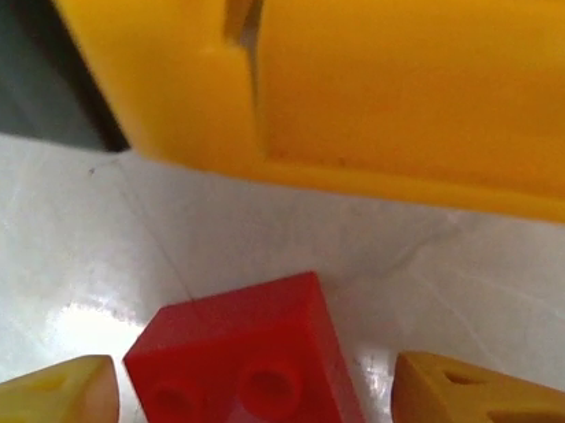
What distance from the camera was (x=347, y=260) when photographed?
0.321 ft

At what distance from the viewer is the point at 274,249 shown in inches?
3.90

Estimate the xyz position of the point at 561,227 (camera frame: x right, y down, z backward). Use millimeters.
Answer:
(46, 3, -91)

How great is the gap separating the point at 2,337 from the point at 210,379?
55mm

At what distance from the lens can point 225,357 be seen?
85 mm

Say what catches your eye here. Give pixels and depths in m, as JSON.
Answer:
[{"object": "red lego", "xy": [258, 405], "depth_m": 0.085}]

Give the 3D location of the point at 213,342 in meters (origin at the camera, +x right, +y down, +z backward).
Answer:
(-0.011, 0.021, -0.085)

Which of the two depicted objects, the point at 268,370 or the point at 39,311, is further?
the point at 39,311

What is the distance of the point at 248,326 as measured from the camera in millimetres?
86

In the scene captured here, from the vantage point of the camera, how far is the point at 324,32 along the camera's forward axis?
4.2cm

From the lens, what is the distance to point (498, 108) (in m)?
0.047

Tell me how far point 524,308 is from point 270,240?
45 millimetres

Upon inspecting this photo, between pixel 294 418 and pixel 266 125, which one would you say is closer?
pixel 266 125

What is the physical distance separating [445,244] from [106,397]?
0.062m

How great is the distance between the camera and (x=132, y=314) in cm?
10.7

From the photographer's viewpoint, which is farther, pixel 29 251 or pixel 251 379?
pixel 29 251

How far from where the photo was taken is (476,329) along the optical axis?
0.323ft

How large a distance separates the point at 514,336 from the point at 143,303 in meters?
0.069
